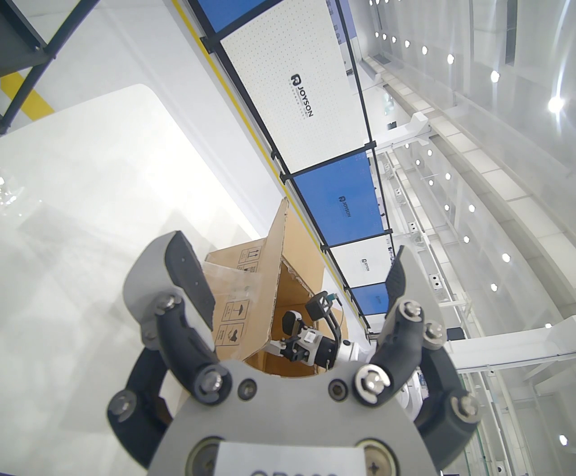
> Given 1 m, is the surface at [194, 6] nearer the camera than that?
no
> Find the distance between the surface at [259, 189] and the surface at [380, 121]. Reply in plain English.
Roughly 5.62 m.
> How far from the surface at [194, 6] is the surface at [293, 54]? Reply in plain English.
roughly 0.95 m
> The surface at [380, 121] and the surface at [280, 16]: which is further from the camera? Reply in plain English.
The surface at [380, 121] is deeper.
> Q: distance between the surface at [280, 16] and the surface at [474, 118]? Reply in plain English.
~5.43 m
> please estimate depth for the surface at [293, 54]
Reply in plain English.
About 1.88 m from the camera.
